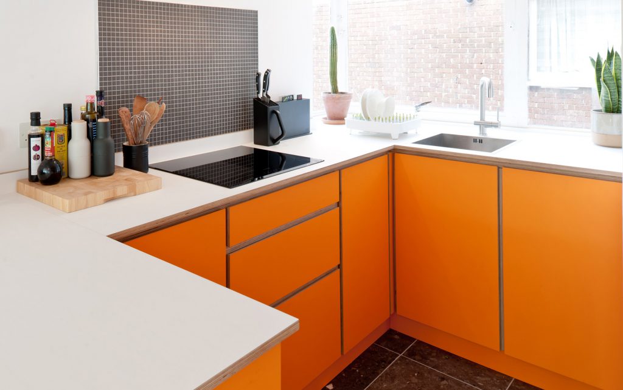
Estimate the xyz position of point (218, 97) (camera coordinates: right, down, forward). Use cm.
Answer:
(-45, -47, 251)

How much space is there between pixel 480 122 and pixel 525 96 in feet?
1.21

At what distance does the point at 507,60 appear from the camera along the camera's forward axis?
293 centimetres

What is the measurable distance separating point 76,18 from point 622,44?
201 centimetres

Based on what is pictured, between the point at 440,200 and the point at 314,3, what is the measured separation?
1808 millimetres

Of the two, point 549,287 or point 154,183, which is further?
point 549,287

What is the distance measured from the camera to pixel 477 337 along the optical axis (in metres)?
2.44

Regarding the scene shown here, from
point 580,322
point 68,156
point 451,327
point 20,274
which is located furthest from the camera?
point 451,327

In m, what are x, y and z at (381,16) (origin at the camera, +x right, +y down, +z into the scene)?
(0.46, -1.17, 3.40)

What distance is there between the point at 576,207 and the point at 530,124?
1004 mm

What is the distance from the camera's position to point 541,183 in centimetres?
213

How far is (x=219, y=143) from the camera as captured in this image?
2.54 m

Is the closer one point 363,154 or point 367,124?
point 363,154

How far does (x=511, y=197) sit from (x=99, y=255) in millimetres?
1669

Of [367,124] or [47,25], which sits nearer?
[47,25]

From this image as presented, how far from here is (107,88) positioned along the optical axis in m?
2.04

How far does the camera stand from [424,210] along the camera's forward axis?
2502mm

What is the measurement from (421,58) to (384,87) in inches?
12.6

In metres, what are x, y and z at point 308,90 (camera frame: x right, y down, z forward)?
(-0.02, -0.61, 3.05)

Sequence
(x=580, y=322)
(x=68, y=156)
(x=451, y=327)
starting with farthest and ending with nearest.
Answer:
(x=451, y=327)
(x=580, y=322)
(x=68, y=156)

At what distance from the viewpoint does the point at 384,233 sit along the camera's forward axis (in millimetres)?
2580

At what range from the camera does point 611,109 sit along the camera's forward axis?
2371 mm

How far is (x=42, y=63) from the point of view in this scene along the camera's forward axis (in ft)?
6.02
